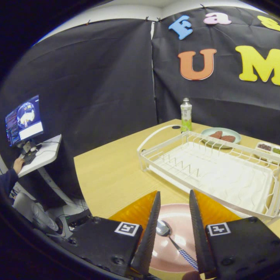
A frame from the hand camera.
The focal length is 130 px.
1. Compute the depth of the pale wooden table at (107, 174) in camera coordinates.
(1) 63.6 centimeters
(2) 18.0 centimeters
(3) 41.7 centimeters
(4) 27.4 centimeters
(3) 41.7 centimeters
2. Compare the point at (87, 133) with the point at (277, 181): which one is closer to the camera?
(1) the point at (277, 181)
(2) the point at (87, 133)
(1) the point at (277, 181)
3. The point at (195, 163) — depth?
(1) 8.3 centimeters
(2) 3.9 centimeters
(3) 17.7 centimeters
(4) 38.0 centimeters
(4) 38.0 centimeters
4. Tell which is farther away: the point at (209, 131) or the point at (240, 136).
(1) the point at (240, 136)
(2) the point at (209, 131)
(2) the point at (209, 131)
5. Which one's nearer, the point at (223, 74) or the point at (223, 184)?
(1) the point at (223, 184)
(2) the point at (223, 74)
(1) the point at (223, 184)
